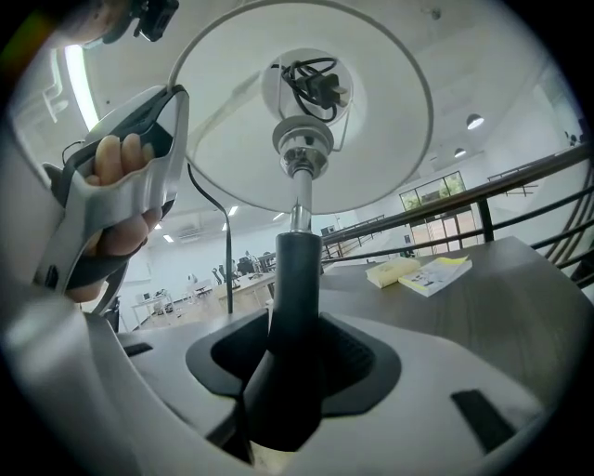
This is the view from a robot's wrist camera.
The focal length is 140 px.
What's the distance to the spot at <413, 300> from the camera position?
approximately 36.2 cm
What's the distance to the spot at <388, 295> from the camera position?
approximately 46.4 cm
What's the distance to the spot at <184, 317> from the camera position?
approximately 305.5 cm
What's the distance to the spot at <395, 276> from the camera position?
approximately 52.0 cm
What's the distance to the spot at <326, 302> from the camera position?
approximately 61.3 cm
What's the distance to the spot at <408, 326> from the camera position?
approximately 27.7 cm
